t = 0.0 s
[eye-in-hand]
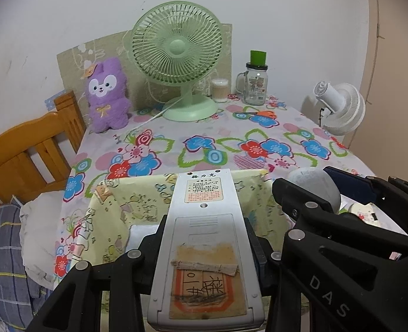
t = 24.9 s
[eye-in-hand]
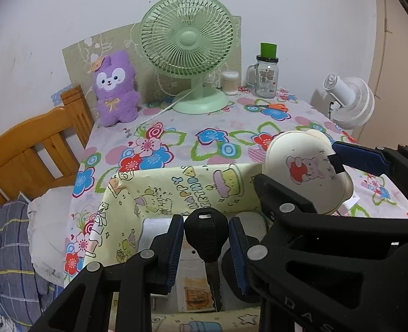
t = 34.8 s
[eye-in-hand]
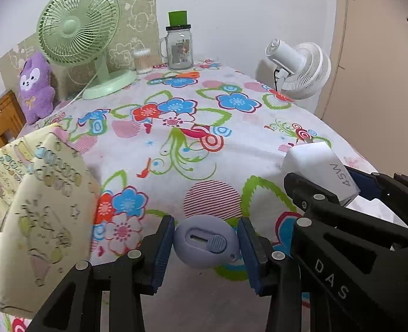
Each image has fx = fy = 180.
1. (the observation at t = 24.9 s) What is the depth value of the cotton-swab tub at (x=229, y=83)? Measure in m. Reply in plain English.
Approximately 0.549 m.
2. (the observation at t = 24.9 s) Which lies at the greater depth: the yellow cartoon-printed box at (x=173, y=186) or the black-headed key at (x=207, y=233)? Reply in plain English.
The yellow cartoon-printed box is the more distant one.
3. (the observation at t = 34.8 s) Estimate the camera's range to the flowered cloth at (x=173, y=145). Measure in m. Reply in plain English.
I'd say 0.233 m.
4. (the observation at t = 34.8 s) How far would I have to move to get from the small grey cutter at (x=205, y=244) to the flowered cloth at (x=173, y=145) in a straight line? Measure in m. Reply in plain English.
I get 0.154 m.
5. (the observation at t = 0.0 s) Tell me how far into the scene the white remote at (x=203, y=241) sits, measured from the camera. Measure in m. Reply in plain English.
Maybe 0.080 m.
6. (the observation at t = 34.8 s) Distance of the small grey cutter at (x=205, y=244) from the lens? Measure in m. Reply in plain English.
The depth is 0.105 m.
